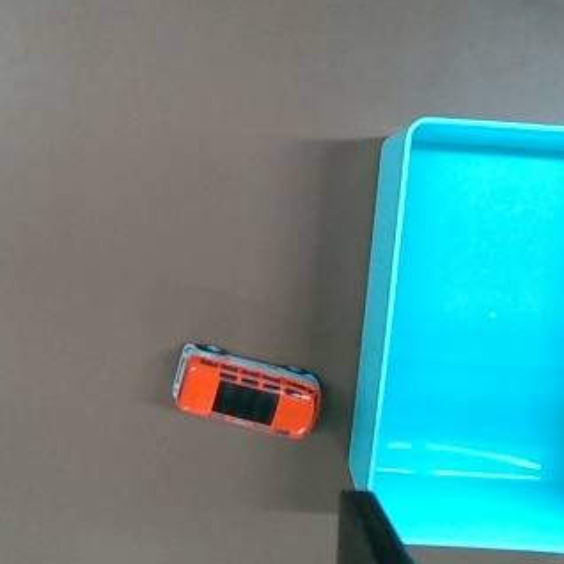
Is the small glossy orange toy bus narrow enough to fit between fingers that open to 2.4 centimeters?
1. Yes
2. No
2. No
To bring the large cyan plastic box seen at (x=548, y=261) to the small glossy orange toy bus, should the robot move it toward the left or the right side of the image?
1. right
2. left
2. left
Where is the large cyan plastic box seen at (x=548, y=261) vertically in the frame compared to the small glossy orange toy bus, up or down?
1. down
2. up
2. up
